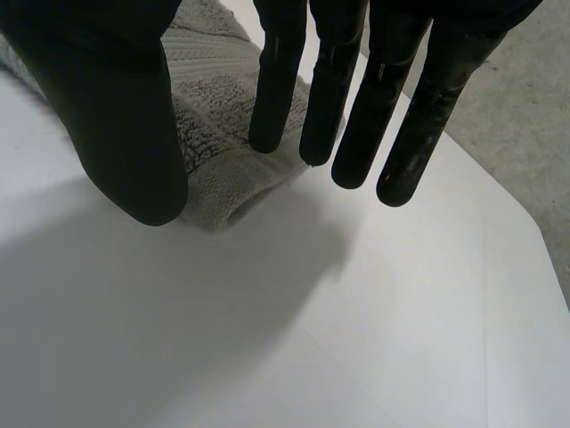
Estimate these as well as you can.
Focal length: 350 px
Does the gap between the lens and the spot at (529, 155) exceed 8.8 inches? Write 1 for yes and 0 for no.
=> 1
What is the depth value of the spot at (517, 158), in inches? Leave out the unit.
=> 21.6
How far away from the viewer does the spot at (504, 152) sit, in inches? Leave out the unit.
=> 21.8
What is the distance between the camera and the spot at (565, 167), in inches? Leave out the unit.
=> 20.7
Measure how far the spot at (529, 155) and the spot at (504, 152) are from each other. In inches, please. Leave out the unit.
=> 1.3
